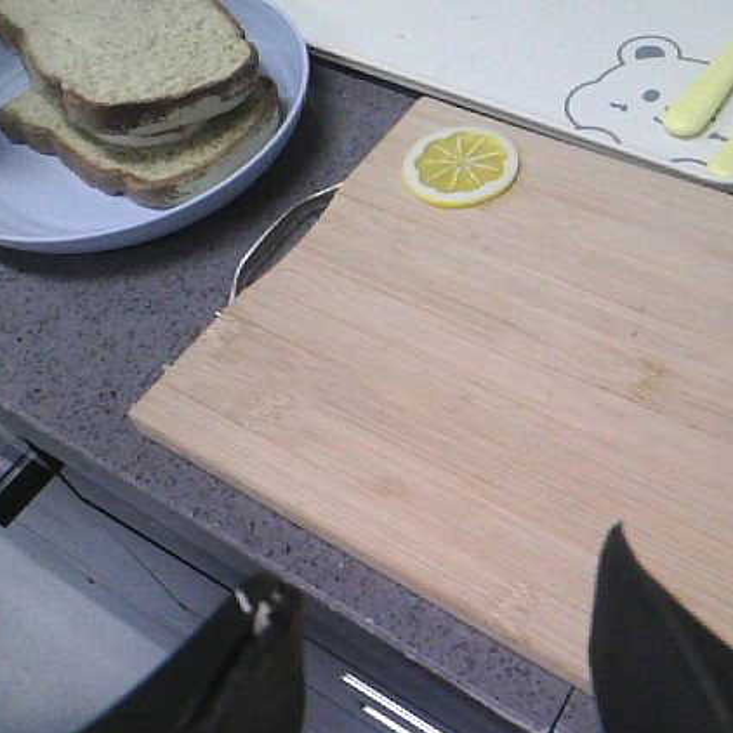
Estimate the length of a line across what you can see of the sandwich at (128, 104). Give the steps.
Physical span ≈ 15.6 cm
Endpoints: (6, 104), (277, 104)
Span in pixels = 277 - 6 = 271 px
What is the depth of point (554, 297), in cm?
38.2
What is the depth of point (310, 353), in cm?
37.7
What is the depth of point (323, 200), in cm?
44.6
